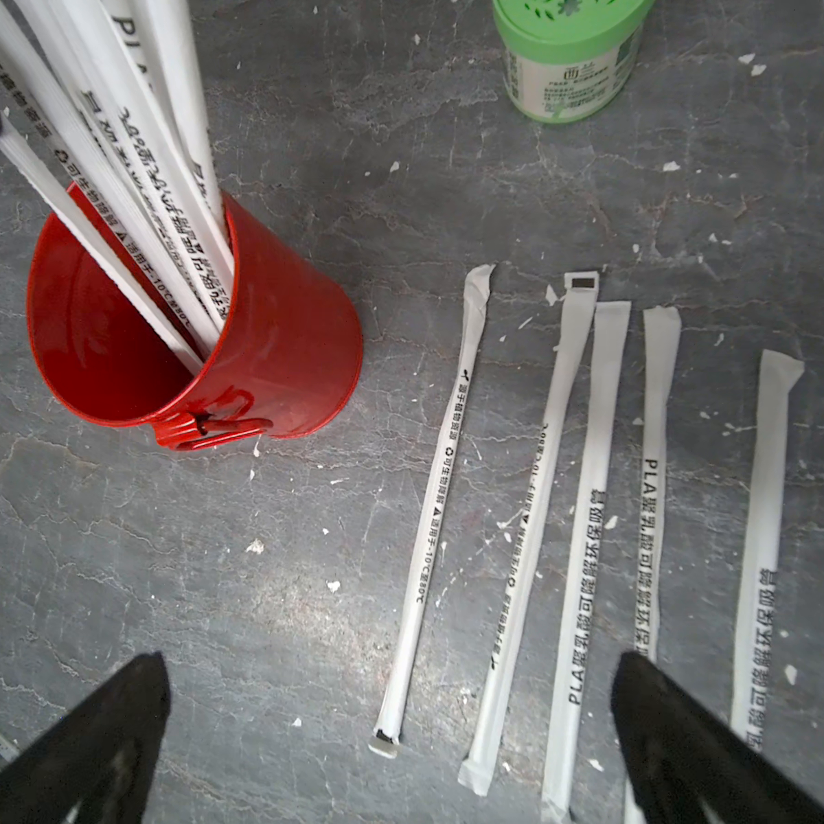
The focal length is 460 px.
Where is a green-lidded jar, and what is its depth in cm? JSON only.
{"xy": [569, 58], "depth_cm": 19.1}
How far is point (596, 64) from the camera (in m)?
0.20
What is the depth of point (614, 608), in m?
0.21
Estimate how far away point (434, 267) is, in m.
0.25
